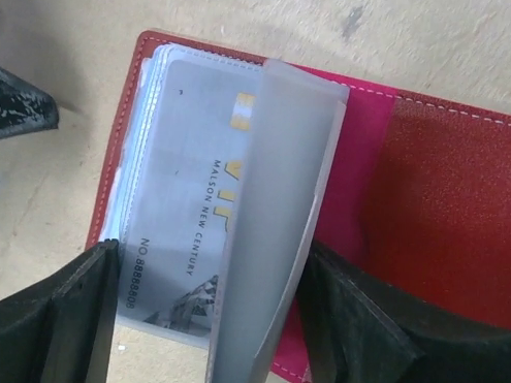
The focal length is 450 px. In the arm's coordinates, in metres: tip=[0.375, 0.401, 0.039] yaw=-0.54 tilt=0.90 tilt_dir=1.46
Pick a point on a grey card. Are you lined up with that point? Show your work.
Grey card: at (183, 199)
Going straight down, the gripper lands at: (210, 233)
Gap right in the picture ≈ -0.001 m
Gap up in the picture ≈ 0.013 m
Picture right, in the arm's axes = (cos(yaw), sin(yaw)) = (cos(-0.54), sin(-0.54)) = (0.858, -0.514)
Picture up, in the arm's axes = (-sin(yaw), cos(yaw)) = (0.514, 0.858)
Move = gap right * picture right + gap up * picture up = -0.001 * (0.858, -0.514) + 0.013 * (0.514, 0.858) = (0.006, 0.012) m
Goal = tip + move = (0.375, 0.401) + (0.006, 0.012) = (0.381, 0.413) m
Length of the move = sqrt(0.006^2 + 0.012^2) = 0.013 m
Lined up (within 0.02 m)? 0.013 < 0.02, so yes
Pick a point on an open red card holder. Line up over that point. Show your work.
Open red card holder: at (492, 210)
Going straight down, the gripper lands at: (210, 233)
Gap right in the picture ≈ 0.082 m
Gap up in the picture ≈ 0.011 m
Picture right, in the arm's axes = (cos(yaw), sin(yaw)) = (cos(-0.54), sin(-0.54)) = (0.858, -0.514)
Picture up, in the arm's axes = (-sin(yaw), cos(yaw)) = (0.514, 0.858)
Move = gap right * picture right + gap up * picture up = 0.082 * (0.858, -0.514) + 0.011 * (0.514, 0.858) = (0.076, -0.033) m
Goal = tip + move = (0.375, 0.401) + (0.076, -0.033) = (0.451, 0.368) m
Length of the move = sqrt(0.076^2 + (-0.033)^2) = 0.083 m
Lined up before moving (within 0.02 m)? 0.083 >= 0.02, so no
